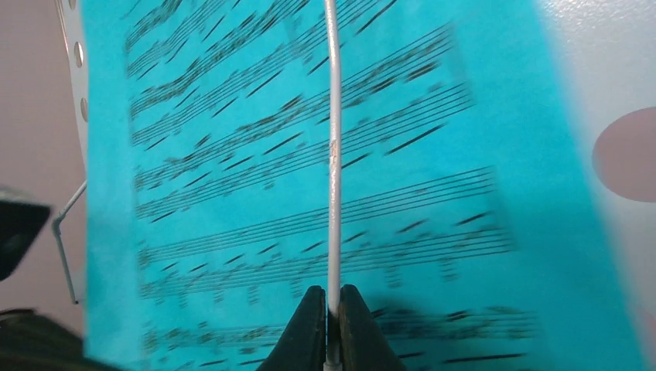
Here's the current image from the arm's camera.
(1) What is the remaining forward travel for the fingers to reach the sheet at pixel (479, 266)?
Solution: 0.8 cm
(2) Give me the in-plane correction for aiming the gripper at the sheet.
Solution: right by 4.2 cm / up by 0.9 cm
